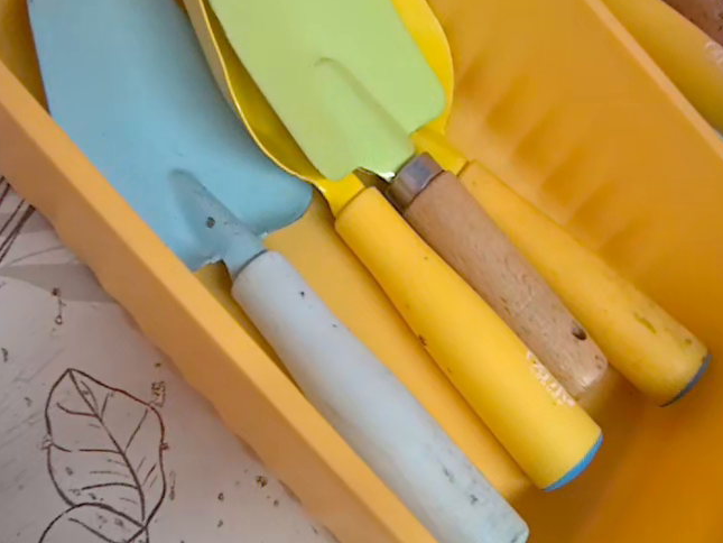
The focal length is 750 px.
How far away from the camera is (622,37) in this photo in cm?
23.2

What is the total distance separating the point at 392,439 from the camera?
0.185m

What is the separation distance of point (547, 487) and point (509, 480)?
13mm

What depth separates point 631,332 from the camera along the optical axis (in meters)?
0.239

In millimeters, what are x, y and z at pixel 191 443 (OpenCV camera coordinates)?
(-45, 44, 204)

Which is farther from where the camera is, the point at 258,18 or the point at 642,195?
the point at 642,195

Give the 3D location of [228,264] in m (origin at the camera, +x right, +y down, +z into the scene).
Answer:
(-0.036, -0.001, 0.212)

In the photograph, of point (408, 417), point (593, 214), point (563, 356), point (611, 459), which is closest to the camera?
point (408, 417)

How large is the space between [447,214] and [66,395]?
11.4 cm

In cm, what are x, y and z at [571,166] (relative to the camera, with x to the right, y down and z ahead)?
(7.4, -3.4, 26.0)

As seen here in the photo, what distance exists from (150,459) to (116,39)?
104 mm

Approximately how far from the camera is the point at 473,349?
0.727 feet

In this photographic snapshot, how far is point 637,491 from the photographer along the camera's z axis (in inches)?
8.99

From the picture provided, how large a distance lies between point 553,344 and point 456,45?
0.352 feet

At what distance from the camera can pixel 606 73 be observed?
238 millimetres

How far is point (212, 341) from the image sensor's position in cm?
14.7

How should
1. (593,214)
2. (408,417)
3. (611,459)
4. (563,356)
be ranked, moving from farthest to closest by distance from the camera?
(593,214) → (611,459) → (563,356) → (408,417)

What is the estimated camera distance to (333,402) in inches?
7.58

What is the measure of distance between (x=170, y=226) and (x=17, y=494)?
0.072 meters

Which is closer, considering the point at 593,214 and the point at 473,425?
the point at 473,425

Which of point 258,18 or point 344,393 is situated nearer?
point 344,393

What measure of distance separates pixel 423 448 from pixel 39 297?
0.351 feet

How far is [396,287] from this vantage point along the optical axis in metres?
0.229
